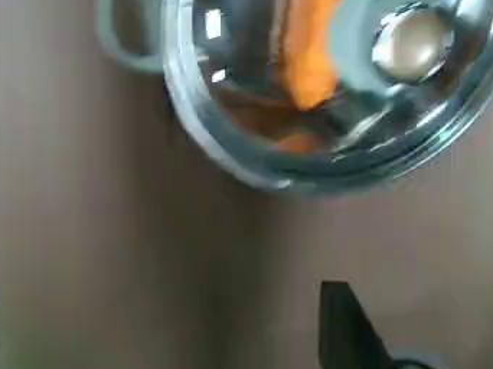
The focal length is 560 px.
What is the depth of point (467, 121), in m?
0.40
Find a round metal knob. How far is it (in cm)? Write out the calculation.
Pixel: (411, 48)
Edge pixels: (400, 82), (426, 5)
Span in the image = sqrt((426 - 400)^2 + (82 - 5)^2) = 81 px
Actual span: about 4.2 cm
Distance = focal length * actual span / span in the image = 560 * 4.2 / 81 = 29.0 cm
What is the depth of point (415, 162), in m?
0.39
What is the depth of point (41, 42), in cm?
44.5
